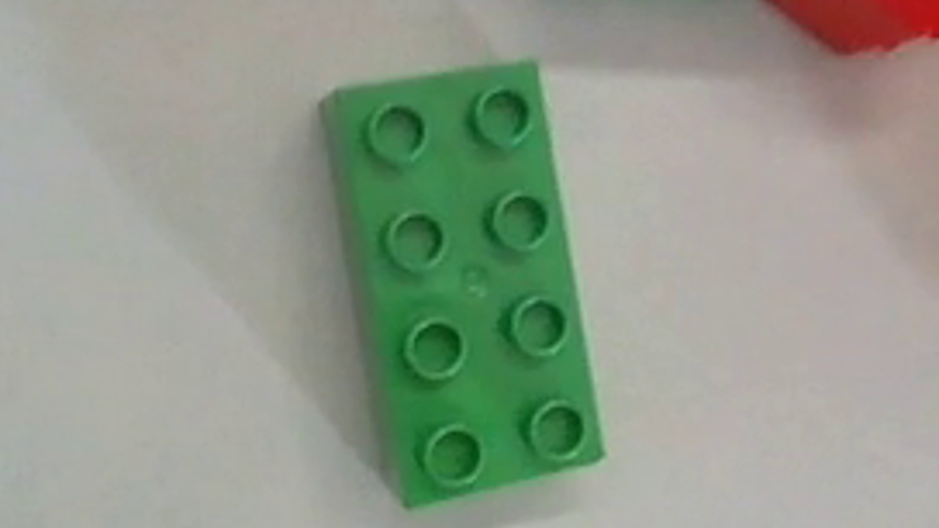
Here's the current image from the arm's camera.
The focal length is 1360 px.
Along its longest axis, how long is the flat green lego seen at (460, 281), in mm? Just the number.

62

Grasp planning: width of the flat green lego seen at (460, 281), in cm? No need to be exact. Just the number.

3

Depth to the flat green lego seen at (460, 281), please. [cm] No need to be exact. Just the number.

20

